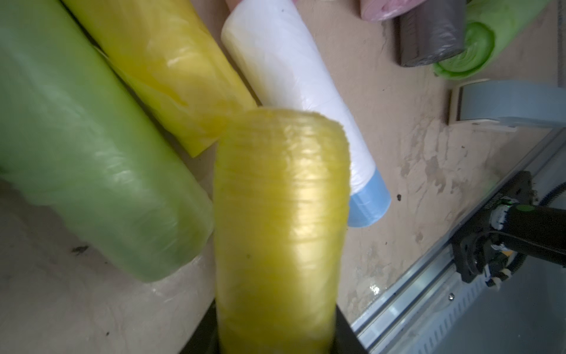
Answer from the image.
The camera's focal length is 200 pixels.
[request] Checking: how far is the green roll near [92, 152] from my camera right now?
(1) 1.7 inches
(2) 2.7 inches
[reply] 2
[request] So how far away from us is the spot at pixel [74, 272] in this picture?
(1) 1.9 inches
(2) 9.2 inches
(3) 20.0 inches
(4) 4.2 inches
[reply] 4
[request] i need the depth for the spot at pixel [93, 133]
(1) 10.0 inches
(2) 2.7 inches
(3) 1.4 inches
(4) 5.2 inches
[reply] 2
